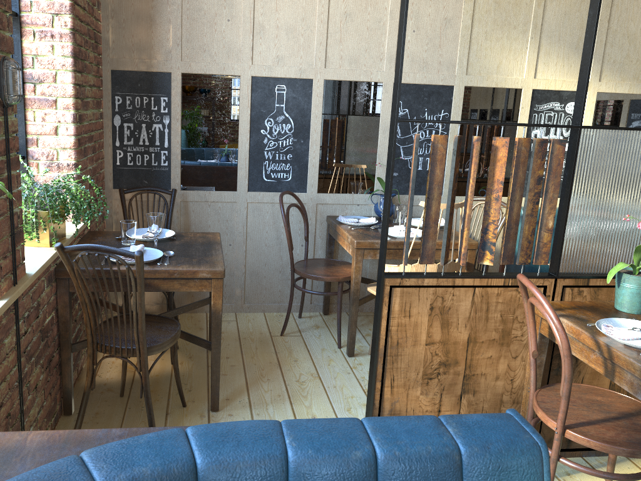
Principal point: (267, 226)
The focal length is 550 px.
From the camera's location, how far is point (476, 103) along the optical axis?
3844 millimetres

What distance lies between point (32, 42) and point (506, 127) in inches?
122

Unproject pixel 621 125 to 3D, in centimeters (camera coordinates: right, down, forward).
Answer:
(257, -73, 400)

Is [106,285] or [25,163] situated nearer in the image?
[106,285]

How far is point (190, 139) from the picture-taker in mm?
3669

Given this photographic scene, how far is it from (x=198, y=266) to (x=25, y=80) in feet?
4.20

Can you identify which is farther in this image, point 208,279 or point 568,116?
point 568,116

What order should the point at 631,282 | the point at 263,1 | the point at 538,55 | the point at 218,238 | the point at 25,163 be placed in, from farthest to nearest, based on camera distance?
the point at 538,55, the point at 263,1, the point at 218,238, the point at 25,163, the point at 631,282

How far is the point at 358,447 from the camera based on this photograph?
1.06 metres

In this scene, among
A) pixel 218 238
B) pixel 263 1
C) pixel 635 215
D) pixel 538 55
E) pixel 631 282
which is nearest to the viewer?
pixel 631 282

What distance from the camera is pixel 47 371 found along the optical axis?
7.65 feet

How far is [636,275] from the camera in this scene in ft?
6.92

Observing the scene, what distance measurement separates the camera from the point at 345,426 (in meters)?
1.12

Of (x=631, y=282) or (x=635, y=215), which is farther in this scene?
(x=635, y=215)

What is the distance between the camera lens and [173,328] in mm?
2511

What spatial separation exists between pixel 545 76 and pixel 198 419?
3.25m

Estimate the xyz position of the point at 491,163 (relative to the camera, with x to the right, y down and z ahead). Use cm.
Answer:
(86, -24, 211)

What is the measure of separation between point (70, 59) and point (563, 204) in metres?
2.34

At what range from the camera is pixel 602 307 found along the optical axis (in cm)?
219

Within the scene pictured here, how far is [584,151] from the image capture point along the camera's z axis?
2153 mm

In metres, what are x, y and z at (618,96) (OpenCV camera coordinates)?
(2.51, -0.93, 3.95)

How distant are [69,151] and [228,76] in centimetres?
124

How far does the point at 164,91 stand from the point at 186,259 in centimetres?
144
